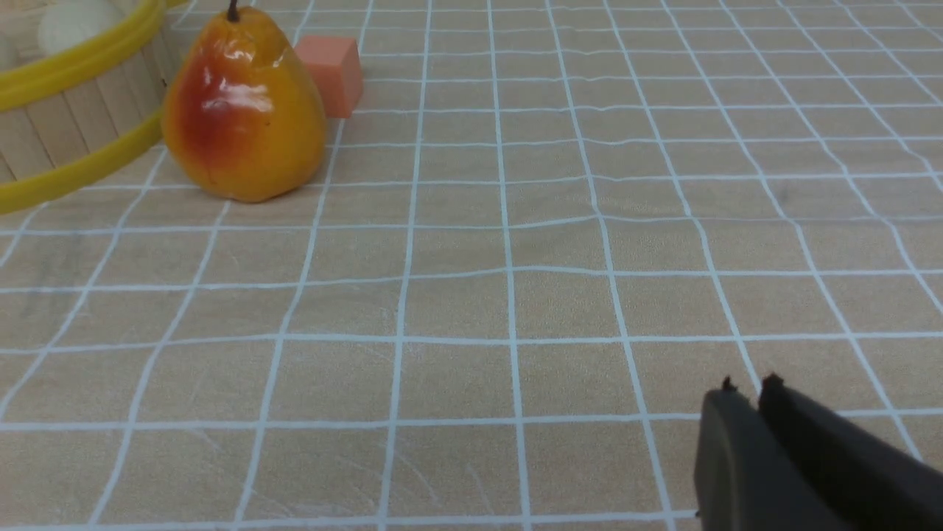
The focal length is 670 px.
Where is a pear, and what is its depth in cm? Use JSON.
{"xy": [244, 122], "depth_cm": 31.4}
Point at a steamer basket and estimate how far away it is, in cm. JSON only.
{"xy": [83, 94], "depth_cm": 34.8}
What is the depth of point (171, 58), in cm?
40.8
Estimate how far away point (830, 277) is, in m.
0.32
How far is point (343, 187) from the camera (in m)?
0.37
